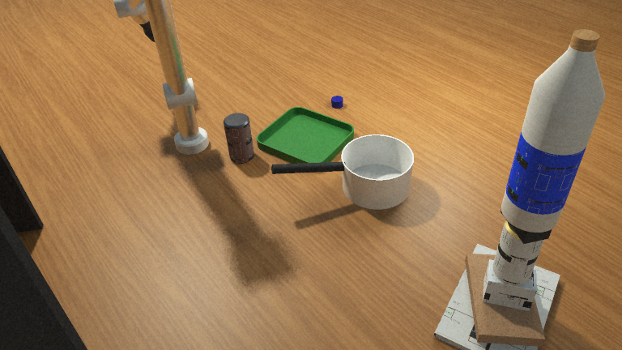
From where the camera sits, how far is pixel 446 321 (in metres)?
0.969

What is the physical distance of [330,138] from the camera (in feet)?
4.676

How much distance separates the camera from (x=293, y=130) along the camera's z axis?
1.462 meters

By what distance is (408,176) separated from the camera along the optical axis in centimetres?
118.9

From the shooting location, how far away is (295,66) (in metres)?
1.743

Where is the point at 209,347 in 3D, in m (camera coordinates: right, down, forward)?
(-0.189, 0.321, 0.965)

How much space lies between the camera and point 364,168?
1.324 m

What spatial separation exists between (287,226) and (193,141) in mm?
393

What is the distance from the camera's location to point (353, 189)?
1.205 meters

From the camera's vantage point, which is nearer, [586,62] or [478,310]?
[586,62]

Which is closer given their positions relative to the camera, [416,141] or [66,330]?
[66,330]

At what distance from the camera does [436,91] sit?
158.6cm

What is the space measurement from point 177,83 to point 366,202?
543mm

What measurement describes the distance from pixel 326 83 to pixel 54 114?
2.786ft

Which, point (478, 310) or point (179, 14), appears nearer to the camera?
point (478, 310)

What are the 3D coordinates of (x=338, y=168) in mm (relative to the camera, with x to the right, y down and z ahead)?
(63, -14, 1197)

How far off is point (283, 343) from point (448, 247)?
0.411 m

